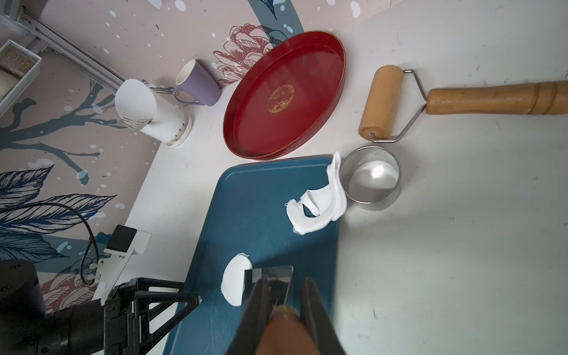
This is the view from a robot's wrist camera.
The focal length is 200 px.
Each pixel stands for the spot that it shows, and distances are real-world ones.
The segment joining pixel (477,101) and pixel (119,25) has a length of 76.8 centimetres.
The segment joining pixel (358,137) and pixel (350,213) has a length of 11.0 centimetres.
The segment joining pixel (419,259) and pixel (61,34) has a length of 95.9 centimetres.
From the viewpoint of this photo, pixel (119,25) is 52.0 centimetres away.
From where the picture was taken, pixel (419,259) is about 20.8 centimetres away.
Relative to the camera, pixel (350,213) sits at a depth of 26.4 centimetres.
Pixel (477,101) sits 21.4 centimetres from the camera.
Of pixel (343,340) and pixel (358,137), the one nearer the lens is pixel (343,340).
